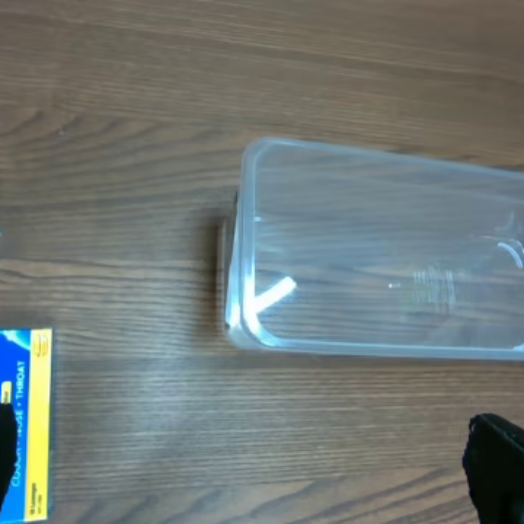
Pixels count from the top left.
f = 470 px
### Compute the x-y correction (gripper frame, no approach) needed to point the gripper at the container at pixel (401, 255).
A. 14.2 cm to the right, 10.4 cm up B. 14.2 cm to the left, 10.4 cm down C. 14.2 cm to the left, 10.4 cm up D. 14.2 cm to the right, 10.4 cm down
D

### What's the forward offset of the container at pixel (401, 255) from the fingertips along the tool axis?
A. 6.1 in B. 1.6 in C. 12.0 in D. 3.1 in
C

